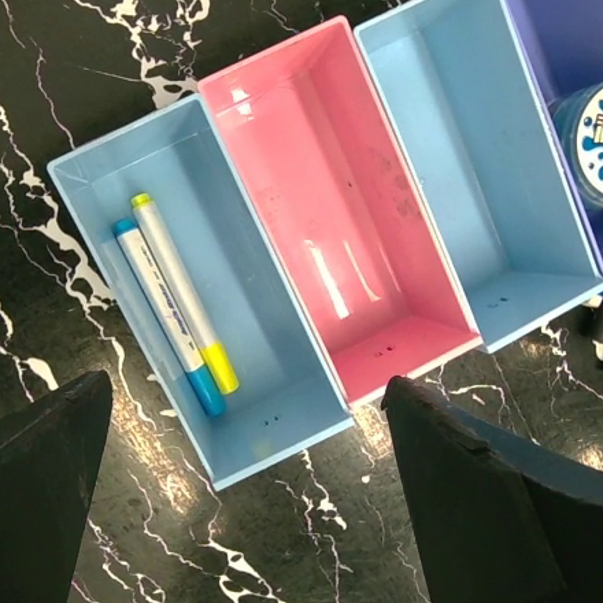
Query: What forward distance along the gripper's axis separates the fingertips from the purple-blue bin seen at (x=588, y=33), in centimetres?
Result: 23.0cm
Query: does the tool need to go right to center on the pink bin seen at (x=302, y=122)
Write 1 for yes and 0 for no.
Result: 1
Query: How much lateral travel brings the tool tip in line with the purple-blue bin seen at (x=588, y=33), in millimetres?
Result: right: 185mm
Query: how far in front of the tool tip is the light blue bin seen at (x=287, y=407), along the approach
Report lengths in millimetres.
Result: 74mm
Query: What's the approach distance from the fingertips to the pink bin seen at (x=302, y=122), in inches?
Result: 8.0in
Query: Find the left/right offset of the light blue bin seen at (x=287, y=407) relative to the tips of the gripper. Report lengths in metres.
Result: right: 0.018m
